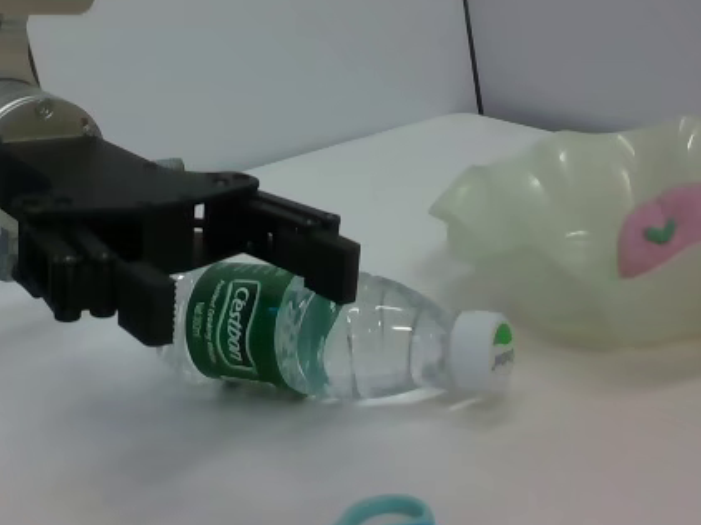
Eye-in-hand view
[request] How wide does the hand have to open to take the white cap at (480, 336)? Round it. Reply in plain English.
[reply] Approximately 3 cm.
[request] Camera distance of the fruit plate at (535, 218)? Round it. Reply in plain English.
[reply] I'd estimate 58 cm.
[request] The green label at (236, 298) — depth? Round it. Reply in plain English.
[reply] Somewhere near 48 cm.
[request] distance camera the white cap at (480, 336)
Round it. Reply in plain English.
[reply] It's about 42 cm away.
